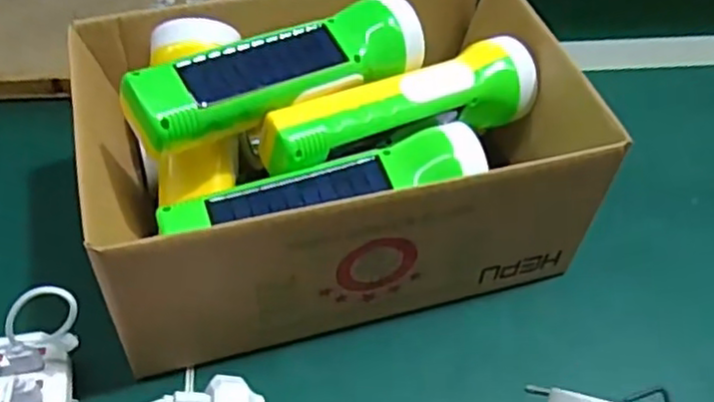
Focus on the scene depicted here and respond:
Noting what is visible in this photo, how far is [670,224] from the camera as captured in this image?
1.519 ft

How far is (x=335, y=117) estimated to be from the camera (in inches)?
14.22

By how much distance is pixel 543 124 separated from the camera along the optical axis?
41.3 centimetres

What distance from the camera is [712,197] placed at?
0.481 metres

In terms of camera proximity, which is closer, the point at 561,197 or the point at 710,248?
the point at 561,197

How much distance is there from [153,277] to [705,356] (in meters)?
0.313

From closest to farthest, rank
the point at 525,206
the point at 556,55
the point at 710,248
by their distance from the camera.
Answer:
the point at 525,206, the point at 556,55, the point at 710,248

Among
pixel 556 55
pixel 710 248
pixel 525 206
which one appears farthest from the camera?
pixel 710 248

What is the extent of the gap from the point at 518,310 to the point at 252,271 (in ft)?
0.572

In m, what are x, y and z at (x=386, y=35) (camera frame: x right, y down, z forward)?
(0.017, -0.093, 0.390)

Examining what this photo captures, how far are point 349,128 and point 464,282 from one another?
0.114 metres

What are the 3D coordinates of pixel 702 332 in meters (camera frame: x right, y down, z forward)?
(0.206, 0.079, 0.410)

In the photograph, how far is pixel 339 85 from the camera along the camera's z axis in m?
0.376

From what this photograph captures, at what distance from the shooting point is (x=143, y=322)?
0.333m

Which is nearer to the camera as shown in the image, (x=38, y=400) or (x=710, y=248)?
(x=38, y=400)

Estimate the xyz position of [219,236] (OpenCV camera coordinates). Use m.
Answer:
(-0.061, 0.016, 0.303)

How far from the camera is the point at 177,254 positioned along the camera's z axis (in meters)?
0.302

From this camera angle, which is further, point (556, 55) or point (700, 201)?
point (700, 201)

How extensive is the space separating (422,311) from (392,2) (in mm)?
182

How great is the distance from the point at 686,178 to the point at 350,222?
29.5 centimetres

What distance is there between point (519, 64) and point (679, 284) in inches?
6.78

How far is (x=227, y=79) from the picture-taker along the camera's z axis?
1.129ft

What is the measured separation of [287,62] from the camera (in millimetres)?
365
